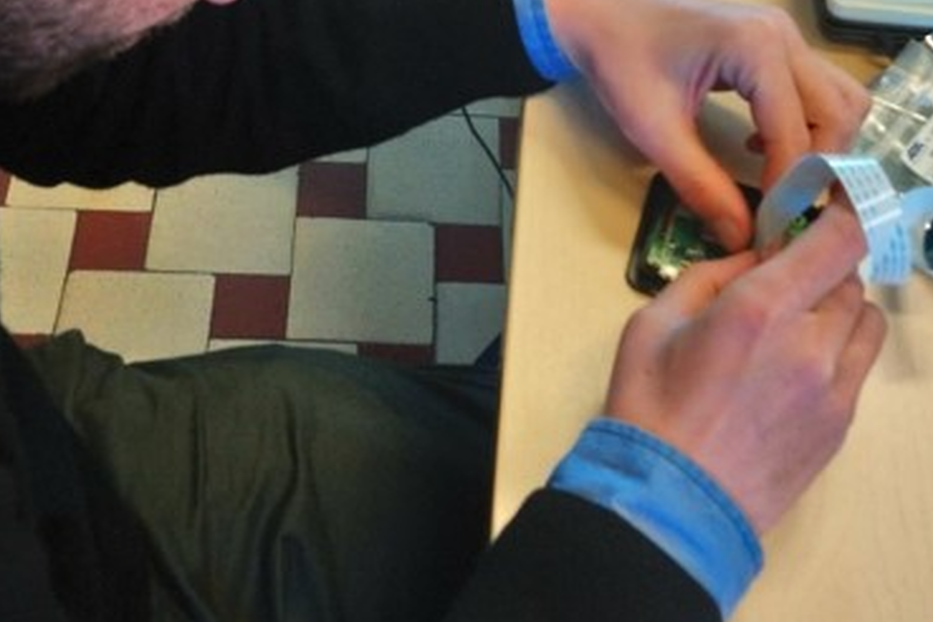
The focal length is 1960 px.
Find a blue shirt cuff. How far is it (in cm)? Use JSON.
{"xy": [666, 504], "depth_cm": 74.7}
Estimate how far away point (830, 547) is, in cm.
76.2
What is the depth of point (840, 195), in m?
0.796
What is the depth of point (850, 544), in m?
0.764
